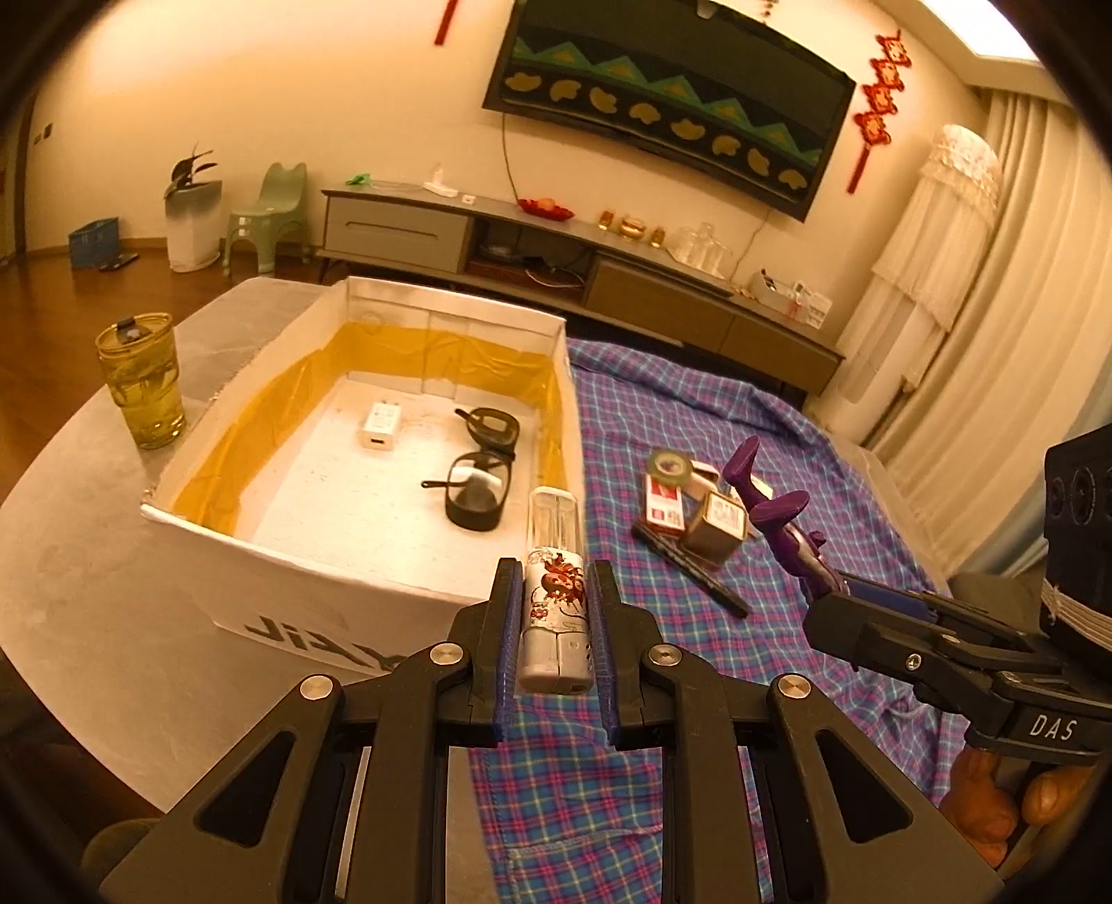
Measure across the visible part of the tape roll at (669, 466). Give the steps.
True span ≈ 4.8 cm
Edge pixels: (648, 459), (690, 476)
Span in the image = √((690 - 648)² + (476 - 459)²) = 45 px
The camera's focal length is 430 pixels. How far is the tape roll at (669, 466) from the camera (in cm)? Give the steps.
Distance = focal length × true span / span in the image = 430 × 4.8 / 45 = 45.9 cm
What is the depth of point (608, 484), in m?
0.422
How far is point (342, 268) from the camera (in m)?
1.681
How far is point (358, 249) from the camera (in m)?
1.446
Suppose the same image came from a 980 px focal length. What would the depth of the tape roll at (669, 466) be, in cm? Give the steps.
Distance = focal length × true span / span in the image = 980 × 4.8 / 45 = 104.5 cm
